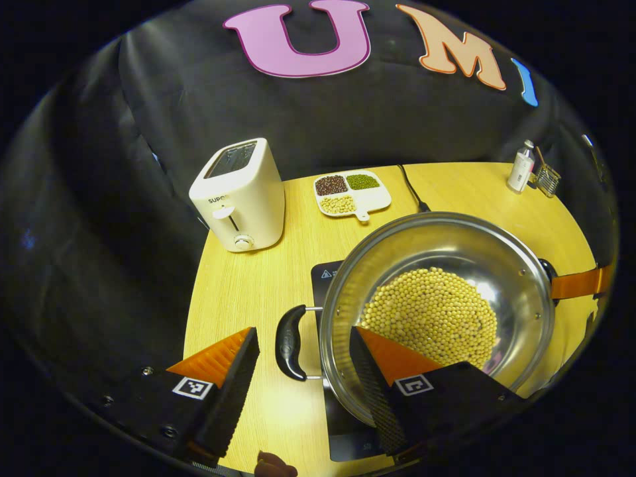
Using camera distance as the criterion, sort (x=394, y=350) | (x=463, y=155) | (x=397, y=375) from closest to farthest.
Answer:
(x=397, y=375), (x=394, y=350), (x=463, y=155)

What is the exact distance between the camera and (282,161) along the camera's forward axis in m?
0.49

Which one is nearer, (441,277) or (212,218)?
(441,277)

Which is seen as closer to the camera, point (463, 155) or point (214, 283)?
point (214, 283)

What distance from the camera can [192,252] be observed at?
1.884ft

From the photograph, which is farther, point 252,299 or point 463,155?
point 463,155

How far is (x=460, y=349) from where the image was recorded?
160mm

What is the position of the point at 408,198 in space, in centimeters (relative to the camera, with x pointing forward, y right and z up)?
(43.0, 20.0, 10.0)

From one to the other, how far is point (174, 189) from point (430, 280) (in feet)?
2.02

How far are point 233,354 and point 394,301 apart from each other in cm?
17.8

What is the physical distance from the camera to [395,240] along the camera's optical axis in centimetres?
21.8

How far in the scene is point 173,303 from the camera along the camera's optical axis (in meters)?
0.47

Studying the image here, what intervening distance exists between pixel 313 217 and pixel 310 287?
17.1 cm

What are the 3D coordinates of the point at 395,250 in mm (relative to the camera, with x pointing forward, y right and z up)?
(226, 87, -15)

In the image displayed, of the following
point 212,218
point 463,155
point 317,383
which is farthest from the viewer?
point 463,155

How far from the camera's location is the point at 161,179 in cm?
42.1

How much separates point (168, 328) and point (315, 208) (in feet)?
1.73

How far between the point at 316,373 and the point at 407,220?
23.9 cm

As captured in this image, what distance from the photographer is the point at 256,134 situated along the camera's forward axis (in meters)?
0.41

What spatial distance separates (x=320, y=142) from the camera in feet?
1.48

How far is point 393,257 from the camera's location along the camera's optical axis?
0.23 m

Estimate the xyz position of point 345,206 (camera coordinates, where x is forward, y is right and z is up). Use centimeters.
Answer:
(41.4, 5.5, 7.2)

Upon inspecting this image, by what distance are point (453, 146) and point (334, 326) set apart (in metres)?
0.61
